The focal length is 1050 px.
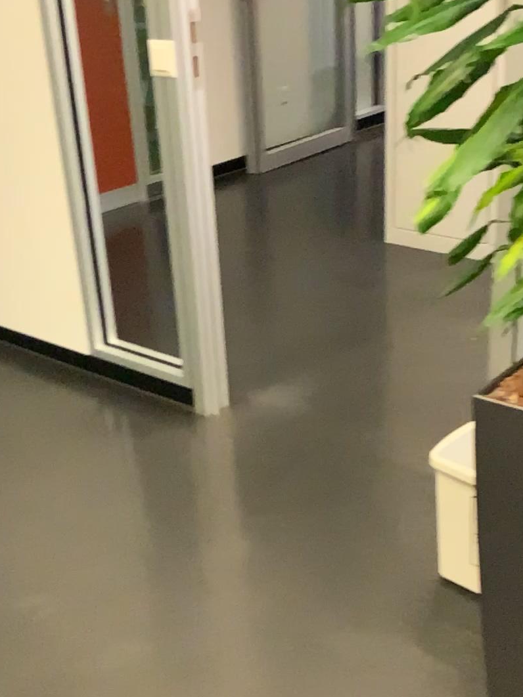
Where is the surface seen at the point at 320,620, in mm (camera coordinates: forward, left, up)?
(2213, -125, -581)

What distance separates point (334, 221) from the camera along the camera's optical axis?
16.4 ft

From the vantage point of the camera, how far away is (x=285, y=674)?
2.06 meters

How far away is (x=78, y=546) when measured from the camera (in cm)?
253

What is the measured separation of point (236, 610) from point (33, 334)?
5.16 ft

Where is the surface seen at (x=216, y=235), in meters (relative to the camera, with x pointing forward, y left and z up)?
(4.54, 0.19, 0.48)

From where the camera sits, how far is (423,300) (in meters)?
3.94

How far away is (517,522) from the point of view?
1510 mm

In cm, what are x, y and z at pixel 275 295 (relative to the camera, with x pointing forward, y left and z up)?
(408, -5, 20)

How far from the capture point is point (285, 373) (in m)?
3.39

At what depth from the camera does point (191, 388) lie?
314cm

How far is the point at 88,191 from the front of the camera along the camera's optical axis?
10.9 feet

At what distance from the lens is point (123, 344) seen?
11.1 ft
